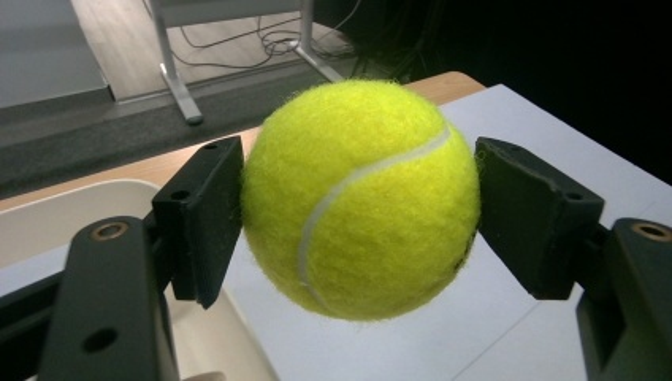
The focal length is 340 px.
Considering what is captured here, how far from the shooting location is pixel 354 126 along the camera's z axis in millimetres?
83

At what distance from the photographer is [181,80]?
63.52 inches

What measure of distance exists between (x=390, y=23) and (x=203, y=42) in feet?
3.53

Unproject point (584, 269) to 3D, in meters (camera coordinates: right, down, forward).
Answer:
(0.055, 0.017, 0.075)

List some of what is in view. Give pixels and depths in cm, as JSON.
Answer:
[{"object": "held tennis ball", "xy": [360, 197], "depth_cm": 7.9}, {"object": "white bin", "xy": [56, 215], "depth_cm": 18.9}]

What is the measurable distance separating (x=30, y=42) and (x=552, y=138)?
1.67 m

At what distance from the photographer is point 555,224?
7.5 centimetres

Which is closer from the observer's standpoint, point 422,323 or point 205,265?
point 205,265

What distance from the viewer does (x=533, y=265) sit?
0.08 m

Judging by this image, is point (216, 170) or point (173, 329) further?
point (173, 329)

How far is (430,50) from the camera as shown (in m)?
1.55

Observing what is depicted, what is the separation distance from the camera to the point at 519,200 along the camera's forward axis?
87 millimetres

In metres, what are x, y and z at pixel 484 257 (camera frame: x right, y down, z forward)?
(0.161, 0.073, 0.367)

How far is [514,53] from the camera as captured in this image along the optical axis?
1.33 metres

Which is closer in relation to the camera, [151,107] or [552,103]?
[552,103]

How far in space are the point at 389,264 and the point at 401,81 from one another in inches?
67.34

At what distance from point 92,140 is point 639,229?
1.64 m

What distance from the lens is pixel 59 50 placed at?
4.249ft
